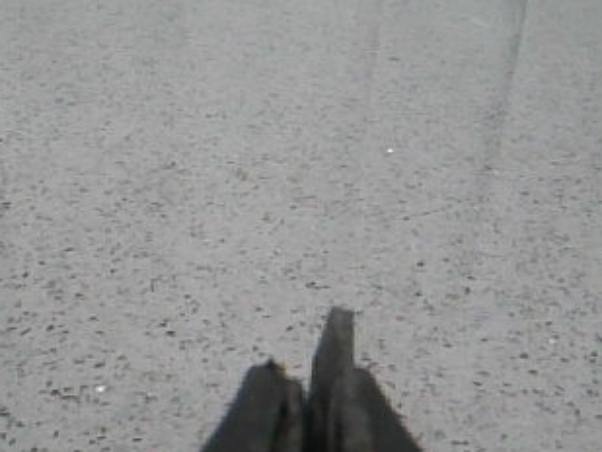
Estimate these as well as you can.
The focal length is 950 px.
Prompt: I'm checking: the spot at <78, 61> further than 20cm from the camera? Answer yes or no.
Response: yes

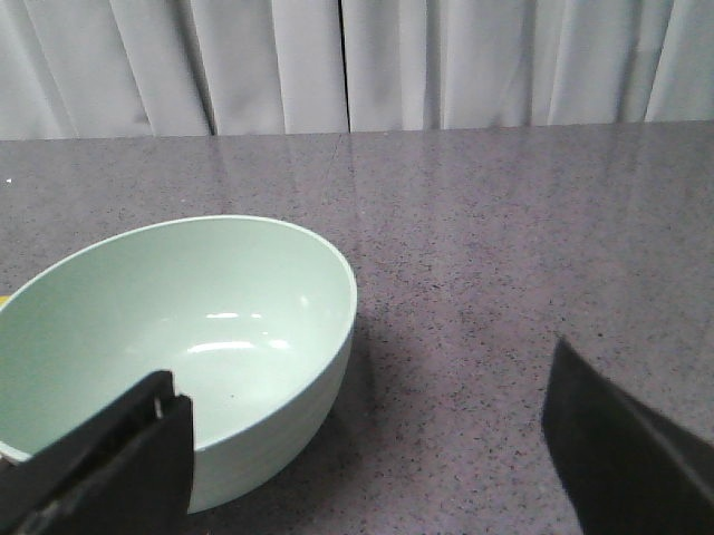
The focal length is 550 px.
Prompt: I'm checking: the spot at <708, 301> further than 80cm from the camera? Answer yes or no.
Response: no

